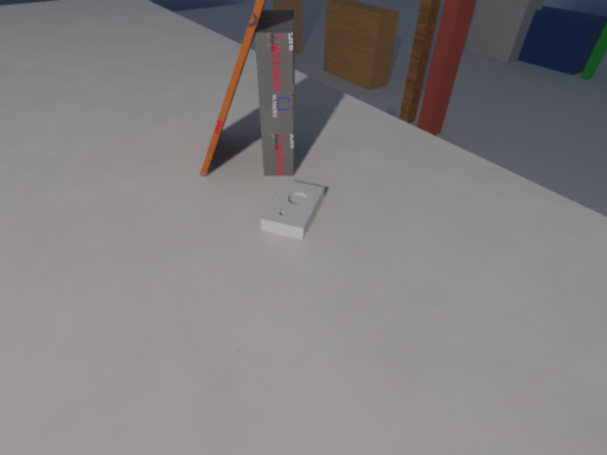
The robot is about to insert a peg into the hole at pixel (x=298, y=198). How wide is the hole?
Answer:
approximately 1.8 centimetres
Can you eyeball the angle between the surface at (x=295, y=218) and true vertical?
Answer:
approximately 90°
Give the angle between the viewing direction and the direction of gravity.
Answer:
approximately 49°
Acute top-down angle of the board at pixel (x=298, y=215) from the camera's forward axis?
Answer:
approximately 18°
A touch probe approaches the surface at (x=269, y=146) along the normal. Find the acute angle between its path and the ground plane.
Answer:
approximately 0°
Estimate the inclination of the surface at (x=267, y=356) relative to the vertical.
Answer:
approximately 90°
